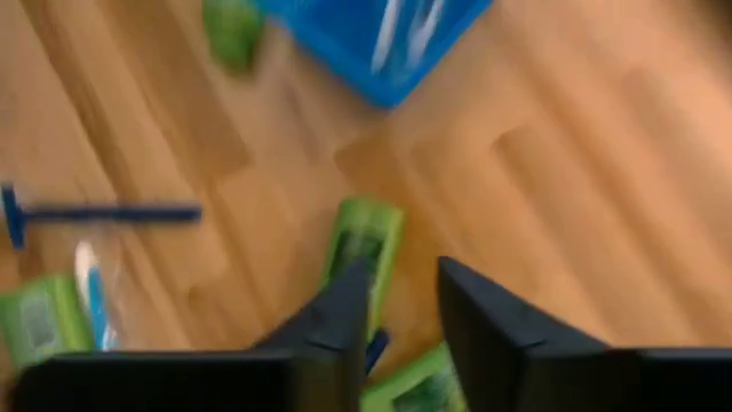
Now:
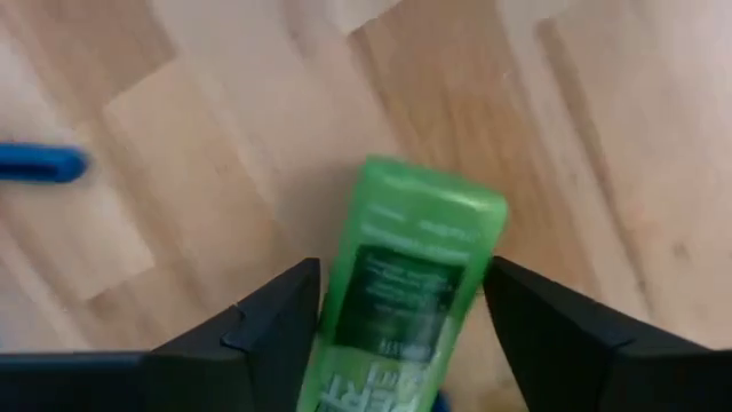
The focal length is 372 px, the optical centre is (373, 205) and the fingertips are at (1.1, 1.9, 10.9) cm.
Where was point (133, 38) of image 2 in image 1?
[232, 150]
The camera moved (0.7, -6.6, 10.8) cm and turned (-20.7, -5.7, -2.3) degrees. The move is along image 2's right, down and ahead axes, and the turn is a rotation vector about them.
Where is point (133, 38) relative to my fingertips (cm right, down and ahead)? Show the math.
Match in image 1: (232, 150)
Lens distortion: small
Without the rotation = (232, 150) rotated by (20.7, 5.7, 2.3) degrees = (263, -3)
Disparity in x = 263 − 133 = 130 px
Pixels from centre = 263 − 373 = -110 px
Depth = (focal length × move right − pixels from centre × move ahead) / disparity = (372 × 0.7 − (-110) × 10.8) / 130 = (260.4 − (-1188)) / 130 = 1448.4 / 130 = 11.1 cm
Right of the camera = (x − centre x) × depth / focal length = (133 − 373) × 11.1 / 372 = -7.2 cm
Down from the camera = (y − centre y) × depth / focal length = (38 − 205) × 11.1 / 372 = -5.0 cm
Offset = (right, down, depth) − fingertips = (-7.2, -5.0, 11.1) − (1.1, 1.9, 10.9) = (-8.3, -6.9, 0.2) cm
Between the fingers? no
